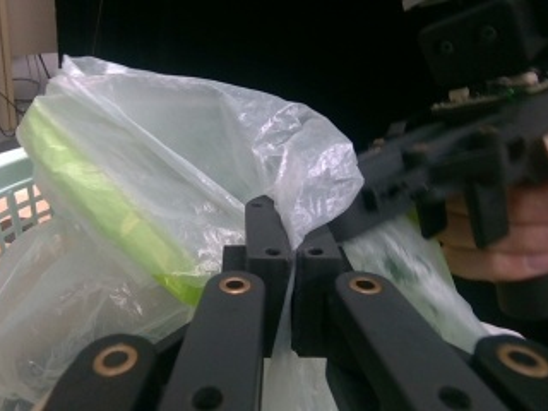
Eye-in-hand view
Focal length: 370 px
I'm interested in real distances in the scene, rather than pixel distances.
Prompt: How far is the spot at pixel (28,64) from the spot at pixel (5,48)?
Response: 0.477 m

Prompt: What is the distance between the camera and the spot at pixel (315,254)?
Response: 0.086 m

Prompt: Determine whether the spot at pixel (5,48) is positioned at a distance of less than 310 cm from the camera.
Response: Yes

